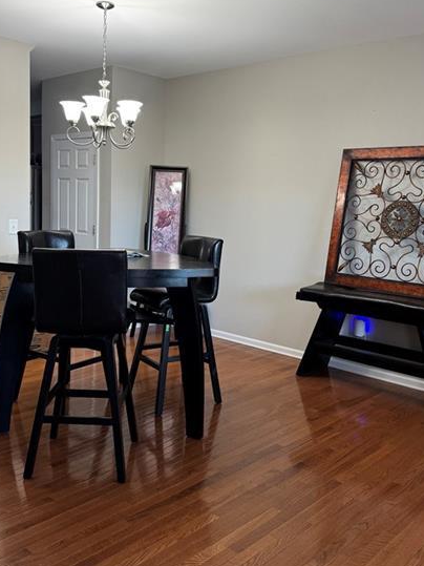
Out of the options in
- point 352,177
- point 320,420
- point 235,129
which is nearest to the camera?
point 320,420

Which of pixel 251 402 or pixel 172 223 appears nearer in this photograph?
pixel 251 402

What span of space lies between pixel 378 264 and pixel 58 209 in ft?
11.9

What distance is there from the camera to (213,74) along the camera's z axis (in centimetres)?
537

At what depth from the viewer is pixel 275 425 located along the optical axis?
11.0 feet

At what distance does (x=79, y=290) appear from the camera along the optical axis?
2.52 meters

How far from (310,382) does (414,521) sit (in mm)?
1848

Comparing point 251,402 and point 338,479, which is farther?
point 251,402

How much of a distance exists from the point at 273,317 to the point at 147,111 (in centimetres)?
253

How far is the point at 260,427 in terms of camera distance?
3.30m

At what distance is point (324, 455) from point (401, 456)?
42 centimetres

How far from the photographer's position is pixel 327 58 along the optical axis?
14.8 ft

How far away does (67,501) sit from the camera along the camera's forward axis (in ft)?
7.93

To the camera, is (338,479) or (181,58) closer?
(338,479)

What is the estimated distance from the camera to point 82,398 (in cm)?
371

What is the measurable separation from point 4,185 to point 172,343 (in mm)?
2139

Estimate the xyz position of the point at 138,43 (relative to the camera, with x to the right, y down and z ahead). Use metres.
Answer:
(-0.62, -1.99, 4.44)

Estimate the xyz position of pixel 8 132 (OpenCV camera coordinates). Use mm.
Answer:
(-1718, -1270, 4532)

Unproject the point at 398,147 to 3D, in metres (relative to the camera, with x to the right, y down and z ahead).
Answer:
(1.42, -1.04, 4.15)

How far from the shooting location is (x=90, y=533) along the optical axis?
2.20 m

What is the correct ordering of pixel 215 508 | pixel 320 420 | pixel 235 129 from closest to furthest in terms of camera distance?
pixel 215 508 < pixel 320 420 < pixel 235 129

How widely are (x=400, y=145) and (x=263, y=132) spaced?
1332 millimetres

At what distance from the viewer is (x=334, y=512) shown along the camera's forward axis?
2431 millimetres
